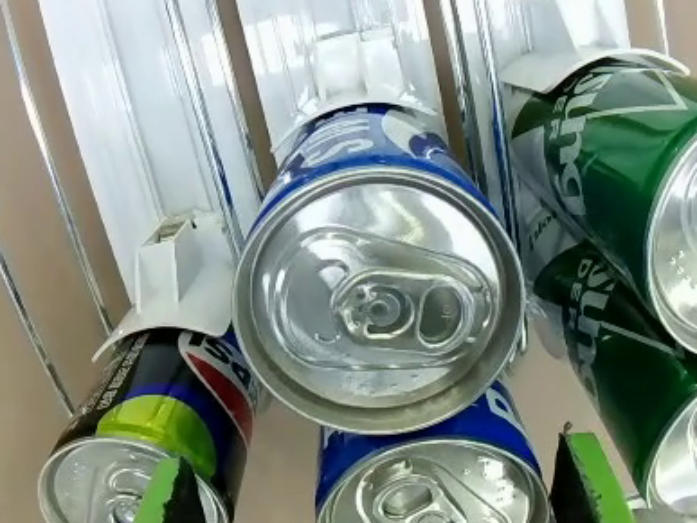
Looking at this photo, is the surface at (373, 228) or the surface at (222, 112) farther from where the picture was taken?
the surface at (222, 112)

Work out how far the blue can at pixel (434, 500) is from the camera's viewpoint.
approx. 12.6 centimeters

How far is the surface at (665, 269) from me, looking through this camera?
approx. 11.0 centimeters

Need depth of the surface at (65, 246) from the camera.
approx. 25.8 centimeters

